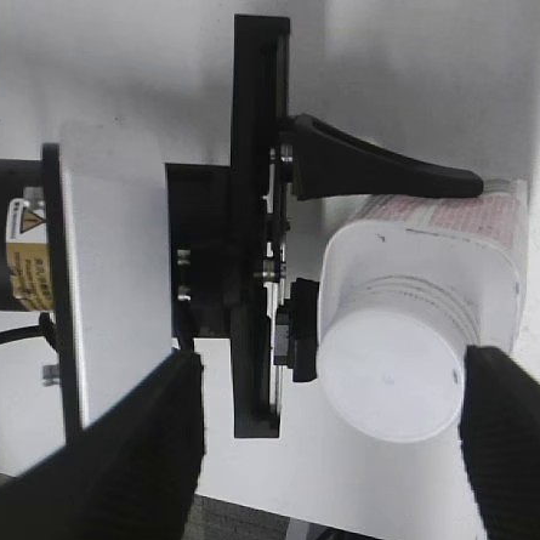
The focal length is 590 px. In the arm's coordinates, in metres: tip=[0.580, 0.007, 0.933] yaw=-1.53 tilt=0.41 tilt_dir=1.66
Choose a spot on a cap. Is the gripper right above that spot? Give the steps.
Cap: pixel (387, 370)
Where the gripper would land: (377, 326)
Offset right in the image ≈ 0.004 m
Offset up in the image ≈ -0.011 m
Image right, in the arm's axes = (cos(yaw), sin(yaw)) = (cos(-1.53), sin(-1.53)) = (0.041, -0.999)
Image up, in the arm's axes = (-sin(yaw), cos(yaw)) = (0.999, 0.041)
Move = offset right × image right + offset up × image up = 0.004 × (0.041, -0.999) + (-0.011) × (0.999, 0.041) = (-0.011, -0.004) m
New position = tip + move = (0.580, 0.007) + (-0.011, -0.004) = (0.569, 0.003) m
Length of the move = √((-0.011)² + (-0.004)²) = 0.012 m
Lined up (within 0.02 m)? 0.012 < 0.02, so yes
